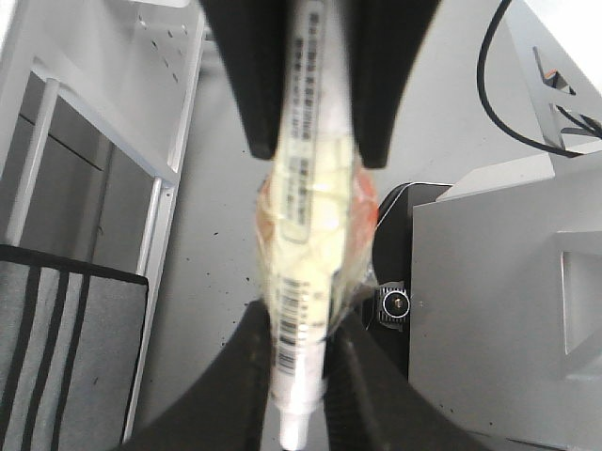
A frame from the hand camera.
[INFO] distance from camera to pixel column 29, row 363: 14.3 in
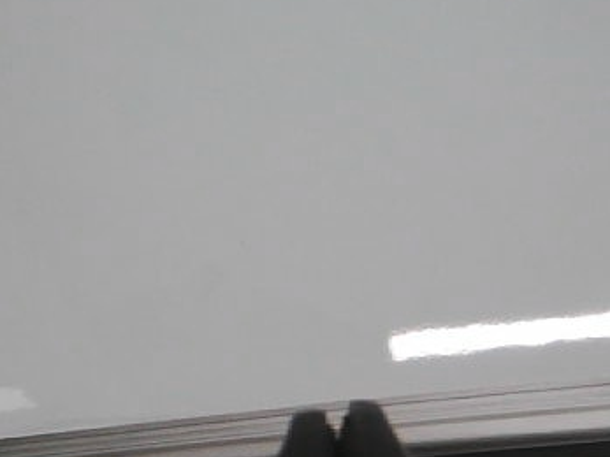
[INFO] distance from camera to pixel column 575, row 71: 12.1 in
